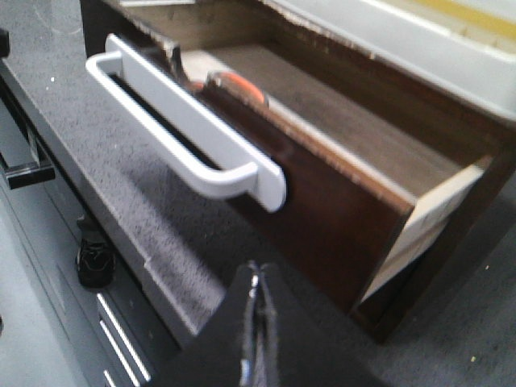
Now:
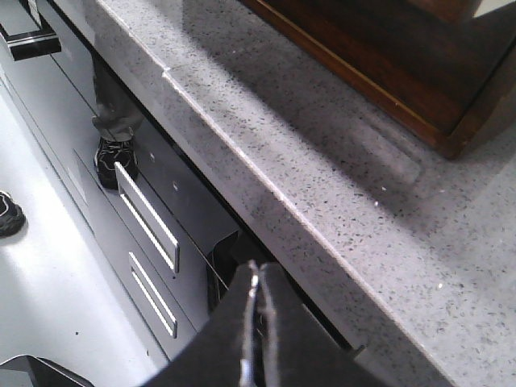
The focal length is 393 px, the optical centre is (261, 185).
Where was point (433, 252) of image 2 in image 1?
out of view
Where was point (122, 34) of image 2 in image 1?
[113, 220]
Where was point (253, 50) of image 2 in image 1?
[222, 233]
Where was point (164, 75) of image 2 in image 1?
[145, 265]
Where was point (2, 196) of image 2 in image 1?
out of view
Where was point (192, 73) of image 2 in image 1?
[168, 262]
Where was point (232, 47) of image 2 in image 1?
[204, 231]
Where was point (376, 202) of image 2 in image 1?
out of view
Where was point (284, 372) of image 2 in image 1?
on the gripper
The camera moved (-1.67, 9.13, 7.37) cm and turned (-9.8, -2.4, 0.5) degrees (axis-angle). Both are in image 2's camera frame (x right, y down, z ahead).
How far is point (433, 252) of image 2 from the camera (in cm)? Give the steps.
Same point in image 1: out of view, so can't triangulate
Depth by eye ≈ 21.8 cm
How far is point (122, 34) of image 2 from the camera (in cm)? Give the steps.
Same point in image 1: (113, 220)
Lens distortion: small
Corrected for the turn = (113, 220) rotated by (9.8, 2.4, -0.5) degrees = (132, 154)
Parallax in y = 154 - 34 = 120 px
Pixels from centre = 154 - 185 = -31 px
Depth = (focal length * move down - pixels from centre * move ahead) / parallax = (393 * 9.13 - (-31) * 7.37) / 120 = (3588.09 - (-228.47)) / 120 = 3816.56 / 120 = 31.8 cm
